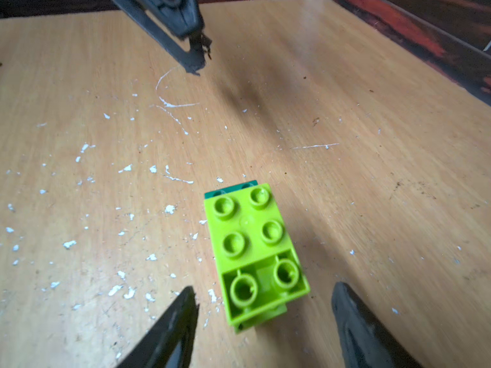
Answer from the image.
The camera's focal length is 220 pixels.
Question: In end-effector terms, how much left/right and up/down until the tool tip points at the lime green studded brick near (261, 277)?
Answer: 0.0 cm to the left and 0.9 cm up

